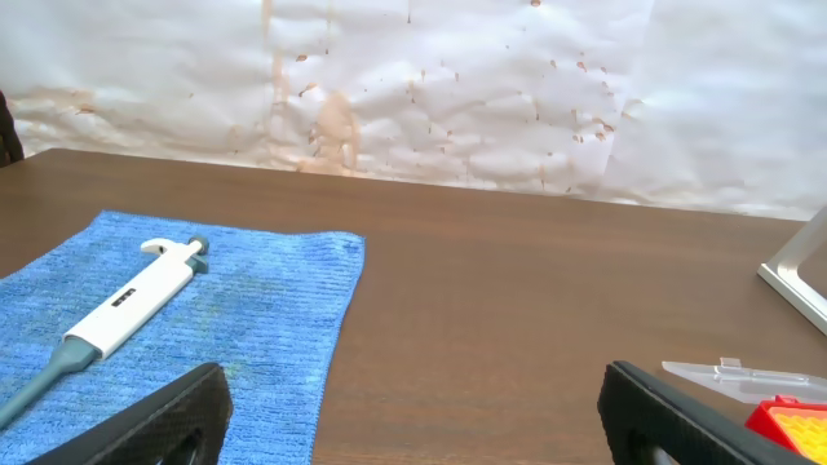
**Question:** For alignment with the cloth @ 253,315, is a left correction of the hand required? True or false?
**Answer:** true

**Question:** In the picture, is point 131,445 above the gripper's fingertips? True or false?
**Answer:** false

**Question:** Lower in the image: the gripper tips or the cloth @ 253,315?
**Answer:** the gripper tips

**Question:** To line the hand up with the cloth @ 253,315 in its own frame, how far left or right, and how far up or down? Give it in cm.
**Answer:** left by 13.7 cm, down by 14.0 cm

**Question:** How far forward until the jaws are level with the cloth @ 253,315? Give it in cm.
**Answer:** about 19.9 cm

